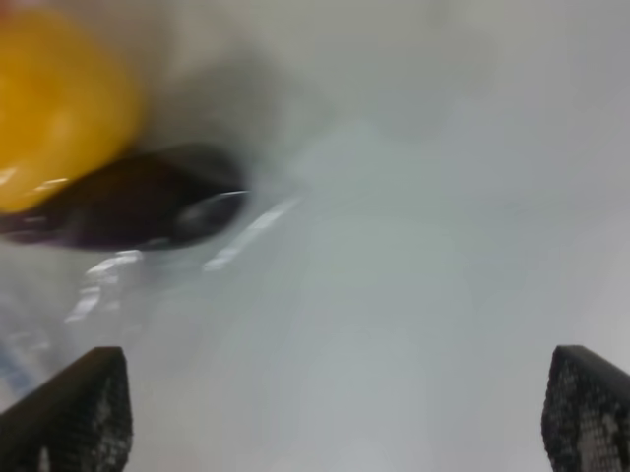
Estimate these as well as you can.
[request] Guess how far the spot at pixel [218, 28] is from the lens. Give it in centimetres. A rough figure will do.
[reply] It's roughly 28 centimetres from the lens.
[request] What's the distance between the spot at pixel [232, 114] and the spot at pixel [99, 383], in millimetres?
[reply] Around 190 millimetres, point to point.
